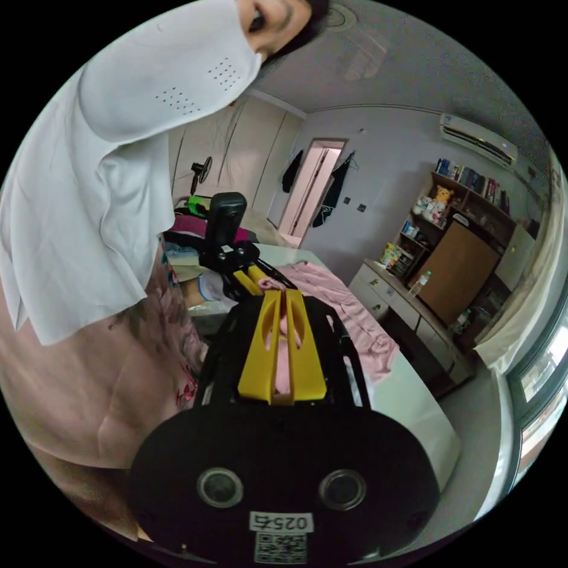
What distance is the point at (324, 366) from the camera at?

Approximately 6.7 cm

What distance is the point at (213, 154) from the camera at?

Approximately 229.2 cm

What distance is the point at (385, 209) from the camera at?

Approximately 171.3 cm

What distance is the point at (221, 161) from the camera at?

Approximately 244.3 cm

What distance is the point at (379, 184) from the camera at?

Approximately 171.6 cm

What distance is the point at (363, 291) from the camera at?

Approximately 150.4 cm

